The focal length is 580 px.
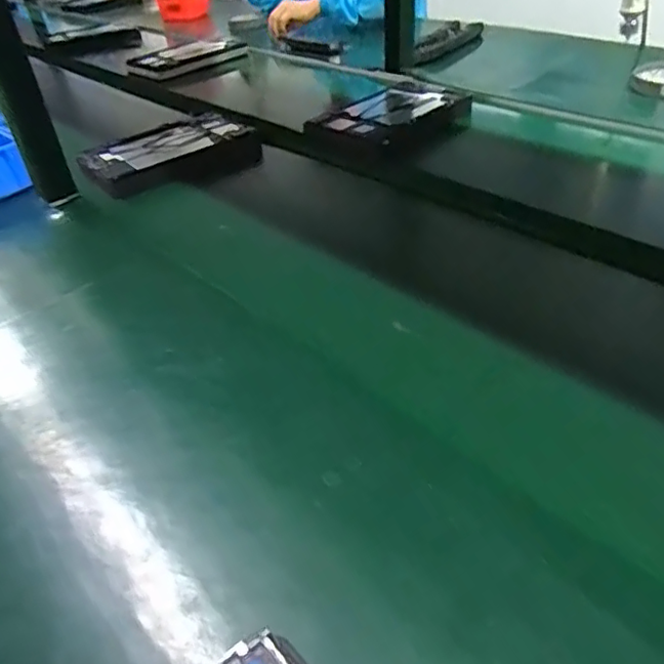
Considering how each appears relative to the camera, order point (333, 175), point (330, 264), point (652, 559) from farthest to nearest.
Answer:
point (333, 175) → point (330, 264) → point (652, 559)

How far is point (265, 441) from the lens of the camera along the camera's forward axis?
435 mm

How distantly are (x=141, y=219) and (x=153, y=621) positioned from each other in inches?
21.07

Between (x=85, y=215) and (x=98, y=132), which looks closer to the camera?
(x=85, y=215)

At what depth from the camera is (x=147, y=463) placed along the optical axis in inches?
16.72

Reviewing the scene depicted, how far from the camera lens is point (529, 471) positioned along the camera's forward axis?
1.291 feet

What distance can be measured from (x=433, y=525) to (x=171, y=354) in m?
0.284

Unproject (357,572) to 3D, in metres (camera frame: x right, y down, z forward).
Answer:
(0.015, 0.144, 0.347)

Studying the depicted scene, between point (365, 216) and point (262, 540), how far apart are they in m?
0.595

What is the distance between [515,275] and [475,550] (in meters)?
0.401

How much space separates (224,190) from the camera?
88.1 cm

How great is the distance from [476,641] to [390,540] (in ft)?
0.238

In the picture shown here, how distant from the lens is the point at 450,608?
32.8cm

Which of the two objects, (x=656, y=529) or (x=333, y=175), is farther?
(x=333, y=175)

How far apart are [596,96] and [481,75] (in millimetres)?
230

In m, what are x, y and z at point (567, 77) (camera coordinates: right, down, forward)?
(0.469, -0.508, 1.152)

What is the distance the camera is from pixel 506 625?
12.57 inches

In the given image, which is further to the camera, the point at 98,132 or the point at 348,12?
the point at 348,12

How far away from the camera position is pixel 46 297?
2.034 ft

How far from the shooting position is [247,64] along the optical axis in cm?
144.3

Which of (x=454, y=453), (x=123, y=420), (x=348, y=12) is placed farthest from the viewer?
(x=348, y=12)

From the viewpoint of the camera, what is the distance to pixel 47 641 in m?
0.328

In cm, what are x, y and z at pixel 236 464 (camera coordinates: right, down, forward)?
(-7.0, 9.7, 42.2)
